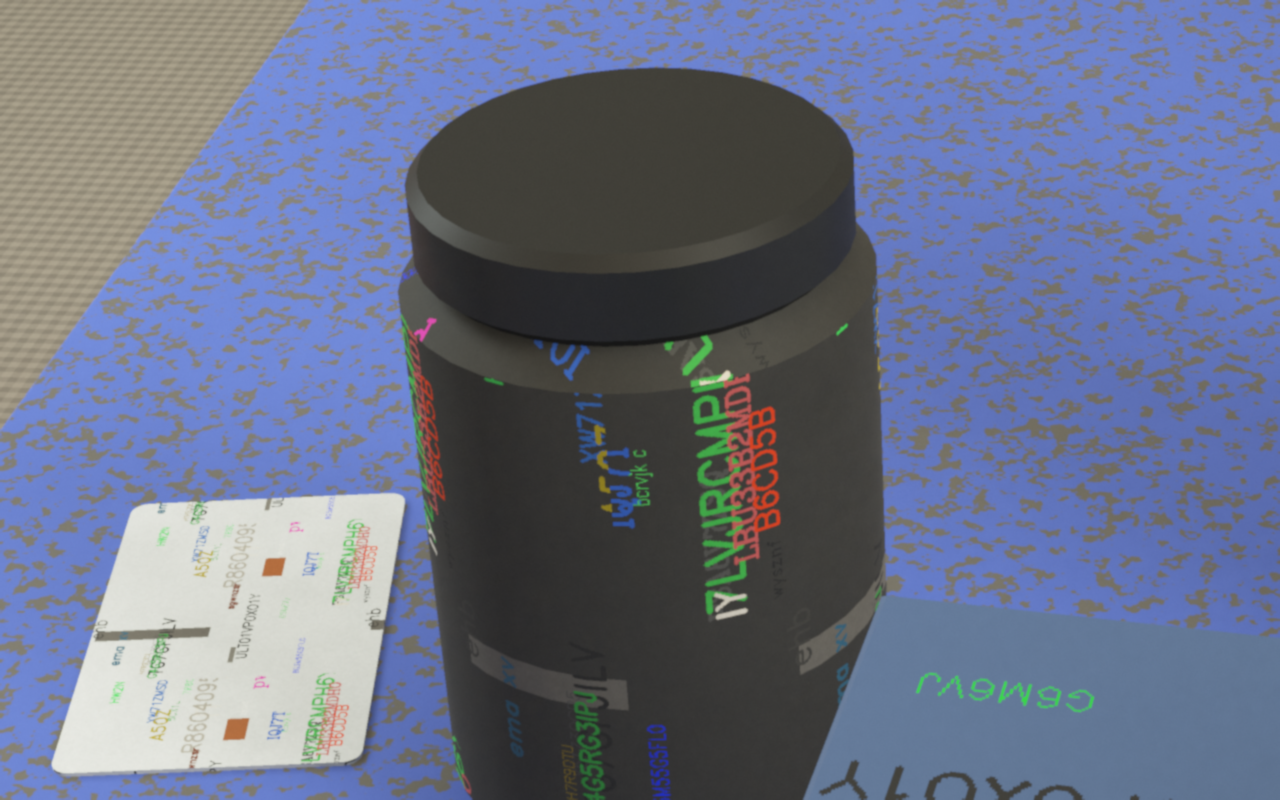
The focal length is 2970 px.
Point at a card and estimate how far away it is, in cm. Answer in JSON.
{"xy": [236, 638], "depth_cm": 54.2}
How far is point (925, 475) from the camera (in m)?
0.576
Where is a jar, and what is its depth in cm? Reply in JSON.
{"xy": [645, 433], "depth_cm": 42.9}
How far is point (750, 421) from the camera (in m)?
0.432
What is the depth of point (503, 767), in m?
0.473
